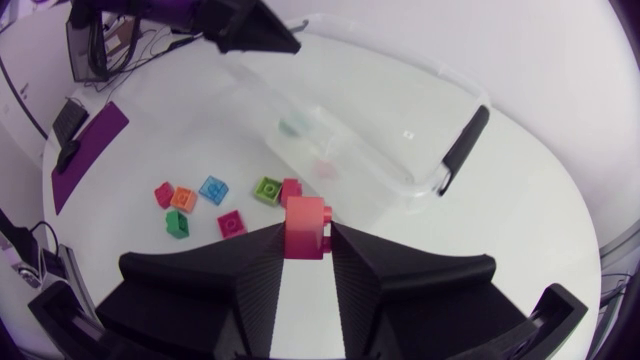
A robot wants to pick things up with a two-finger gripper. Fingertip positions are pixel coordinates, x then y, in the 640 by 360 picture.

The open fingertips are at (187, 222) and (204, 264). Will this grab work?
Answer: No

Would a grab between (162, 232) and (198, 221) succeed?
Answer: Yes

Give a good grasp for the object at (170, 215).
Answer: [[162, 230], [199, 223]]

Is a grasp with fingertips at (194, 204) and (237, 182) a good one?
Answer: No

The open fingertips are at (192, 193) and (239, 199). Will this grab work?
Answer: No

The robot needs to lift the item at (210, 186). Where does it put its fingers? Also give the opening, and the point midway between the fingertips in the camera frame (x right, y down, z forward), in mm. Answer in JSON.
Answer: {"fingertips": [[212, 216], [218, 172]], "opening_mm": 76, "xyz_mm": [-144, 38, 320]}

